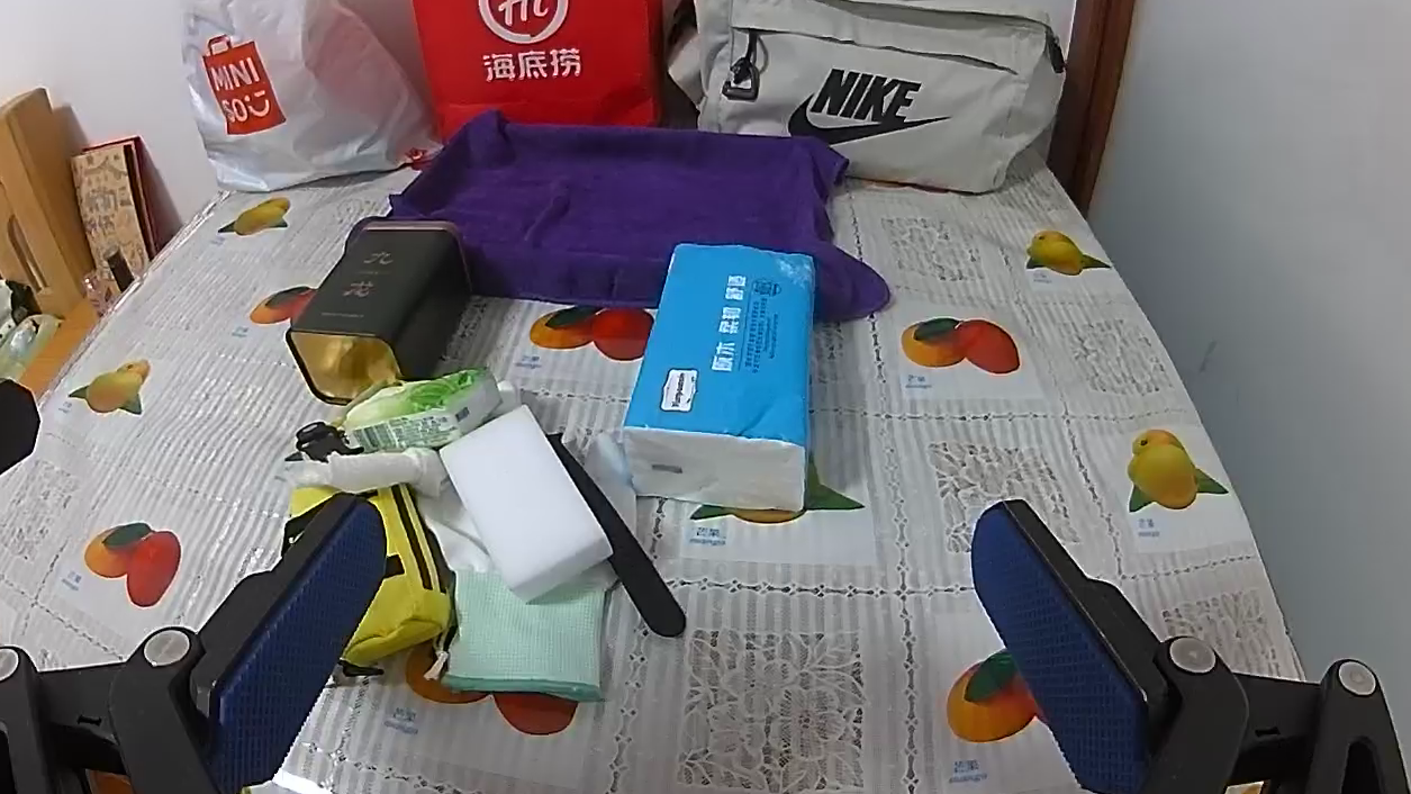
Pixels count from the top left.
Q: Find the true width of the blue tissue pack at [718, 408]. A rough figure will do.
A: roughly 8 centimeters
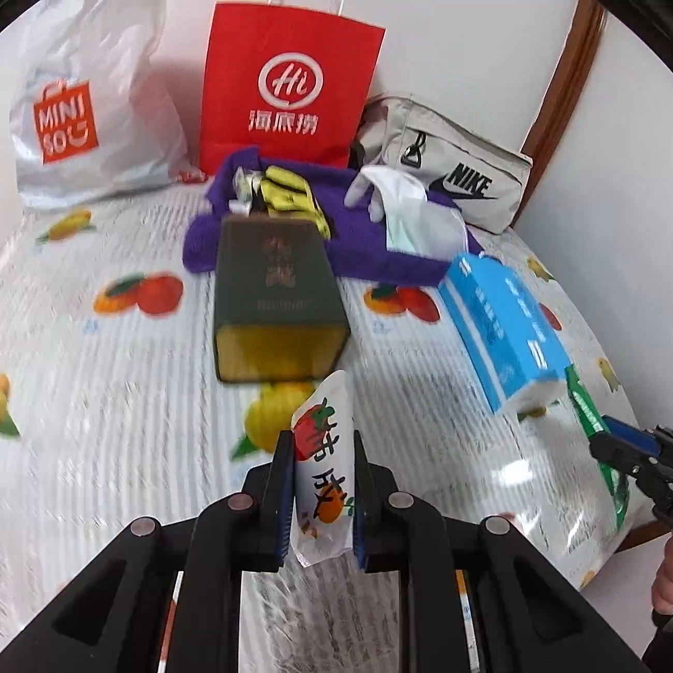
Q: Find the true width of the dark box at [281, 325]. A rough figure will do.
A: roughly 8 centimeters
